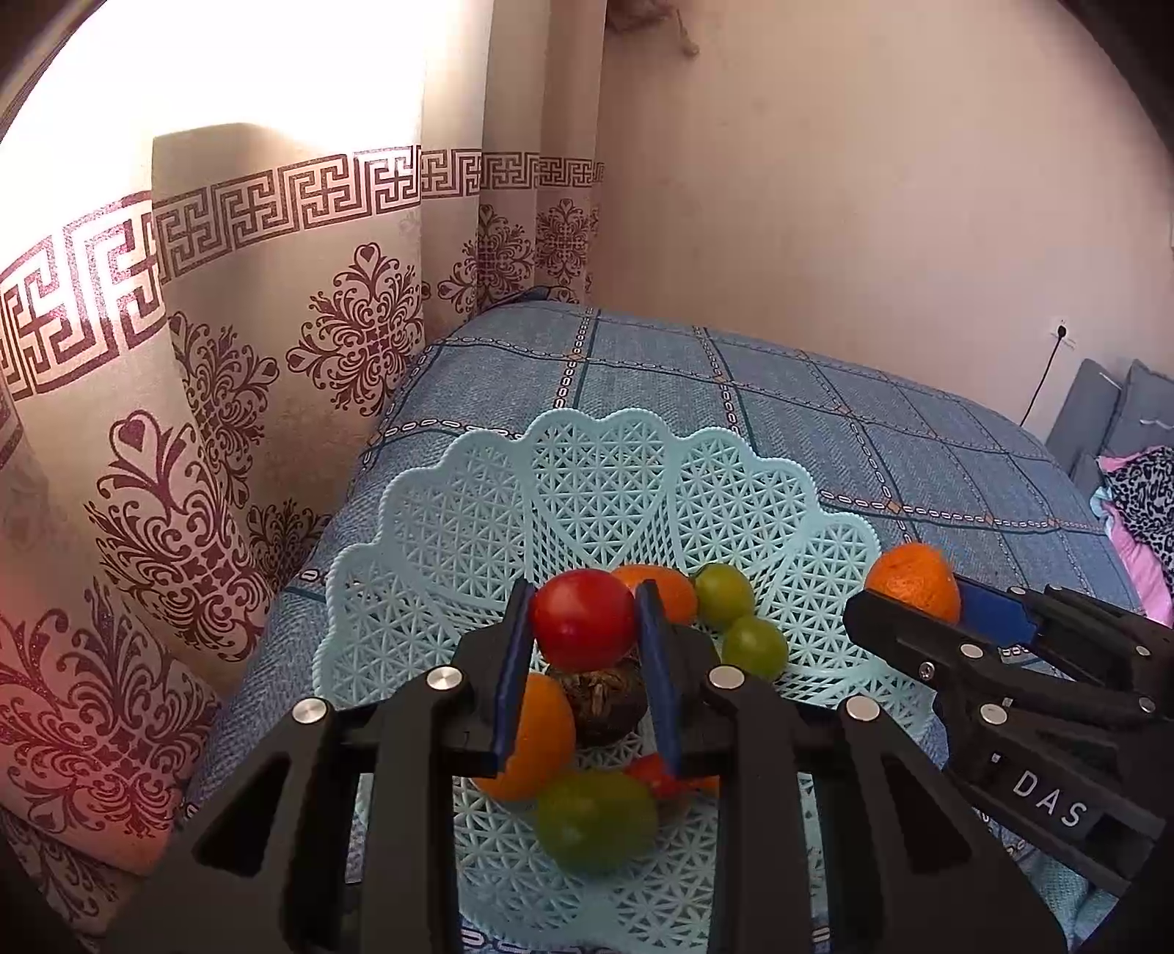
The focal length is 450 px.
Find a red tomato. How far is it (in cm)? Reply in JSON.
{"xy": [585, 614], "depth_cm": 10.3}
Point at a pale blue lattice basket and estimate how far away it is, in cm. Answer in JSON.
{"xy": [585, 492], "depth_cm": 21.5}
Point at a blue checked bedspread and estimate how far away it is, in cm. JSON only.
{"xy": [931, 465], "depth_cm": 32.0}
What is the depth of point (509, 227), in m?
0.491
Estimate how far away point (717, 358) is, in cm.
41.1
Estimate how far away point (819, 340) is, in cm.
103.0
